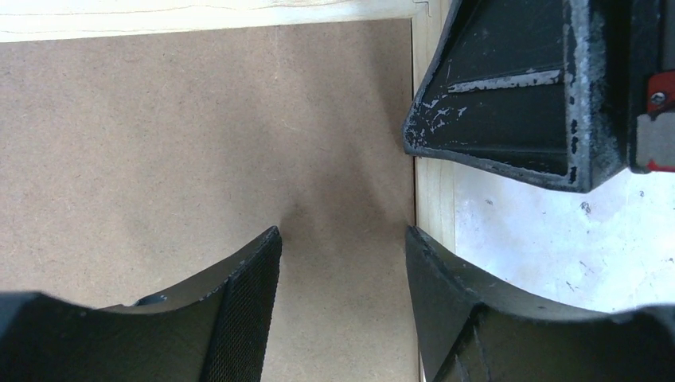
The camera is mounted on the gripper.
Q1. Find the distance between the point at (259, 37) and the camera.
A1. Roughly 14.5 centimetres.

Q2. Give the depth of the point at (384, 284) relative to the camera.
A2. Somewhere near 15.6 centimetres.

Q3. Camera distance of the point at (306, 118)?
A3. Somewhere near 14.9 centimetres.

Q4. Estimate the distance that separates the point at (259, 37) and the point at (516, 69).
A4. Roughly 10.5 centimetres.

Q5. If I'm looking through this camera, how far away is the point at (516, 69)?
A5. I'd say 8.6 centimetres.

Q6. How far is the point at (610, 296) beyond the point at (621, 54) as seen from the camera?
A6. Around 9.3 centimetres deeper.

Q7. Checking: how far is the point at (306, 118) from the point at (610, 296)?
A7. I'd say 16.2 centimetres.

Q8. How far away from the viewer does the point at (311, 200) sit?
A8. Depth: 15.3 centimetres.

